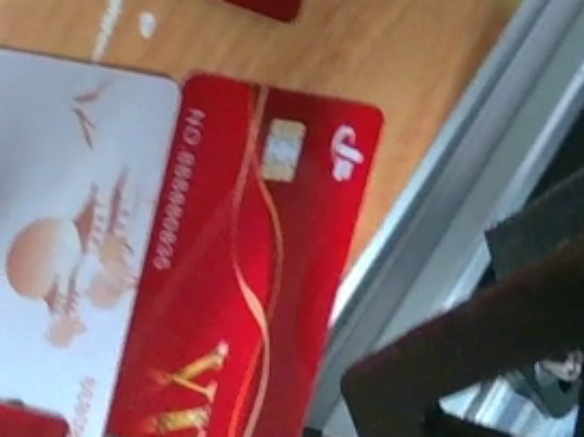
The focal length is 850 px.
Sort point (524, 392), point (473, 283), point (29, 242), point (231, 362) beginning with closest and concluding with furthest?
point (29, 242), point (231, 362), point (473, 283), point (524, 392)

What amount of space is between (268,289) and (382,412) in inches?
1.47

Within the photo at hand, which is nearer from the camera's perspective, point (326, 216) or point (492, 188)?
point (326, 216)

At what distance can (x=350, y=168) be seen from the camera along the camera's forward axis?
0.550ft

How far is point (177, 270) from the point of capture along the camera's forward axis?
14.2 centimetres

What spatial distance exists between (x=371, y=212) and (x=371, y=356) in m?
0.05

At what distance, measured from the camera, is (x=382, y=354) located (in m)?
0.13

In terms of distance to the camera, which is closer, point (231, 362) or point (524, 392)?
point (231, 362)

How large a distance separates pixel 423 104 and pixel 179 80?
0.219 feet

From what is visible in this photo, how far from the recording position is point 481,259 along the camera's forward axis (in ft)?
0.70

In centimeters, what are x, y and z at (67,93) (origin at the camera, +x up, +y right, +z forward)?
(1.8, -3.2, 11.6)

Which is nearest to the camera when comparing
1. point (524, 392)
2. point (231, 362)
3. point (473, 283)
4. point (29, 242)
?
point (29, 242)

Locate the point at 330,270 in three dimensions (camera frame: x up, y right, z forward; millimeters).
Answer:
(-10, 7, 173)

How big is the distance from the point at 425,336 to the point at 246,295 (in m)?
0.04

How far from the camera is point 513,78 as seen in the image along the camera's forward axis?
216mm

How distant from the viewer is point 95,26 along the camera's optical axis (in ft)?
0.38

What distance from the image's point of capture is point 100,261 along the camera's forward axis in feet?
0.42

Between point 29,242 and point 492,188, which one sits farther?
point 492,188

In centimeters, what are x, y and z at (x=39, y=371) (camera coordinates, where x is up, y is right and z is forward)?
(-2.3, -3.9, 12.7)

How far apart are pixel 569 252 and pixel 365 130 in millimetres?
69

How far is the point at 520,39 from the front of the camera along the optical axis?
0.21m

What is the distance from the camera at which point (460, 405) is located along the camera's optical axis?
22.8 centimetres

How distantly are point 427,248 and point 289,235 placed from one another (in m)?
0.06
